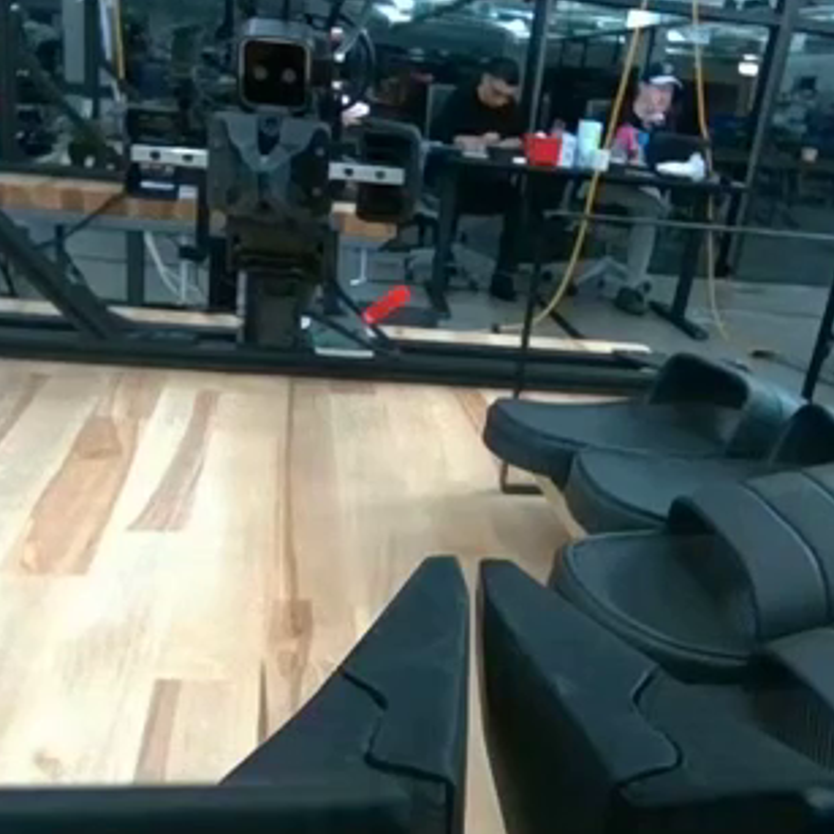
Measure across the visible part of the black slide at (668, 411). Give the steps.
Real size ≈ 17.6 cm
Edge pixels: (484, 436), (791, 395)
Size in the image = √((791 - 484)² + (436 - 395)²) = 310 px
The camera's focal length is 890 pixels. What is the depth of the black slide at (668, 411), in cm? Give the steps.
Depth = focal length × real size / size in the image = 890 × 17.6 / 310 = 50.5 cm
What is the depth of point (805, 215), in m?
4.504
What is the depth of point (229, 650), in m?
0.395
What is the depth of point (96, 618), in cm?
40.6
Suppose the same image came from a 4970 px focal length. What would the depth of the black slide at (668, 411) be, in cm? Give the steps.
Depth = focal length × real size / size in the image = 4970 × 17.6 / 310 = 282.2 cm
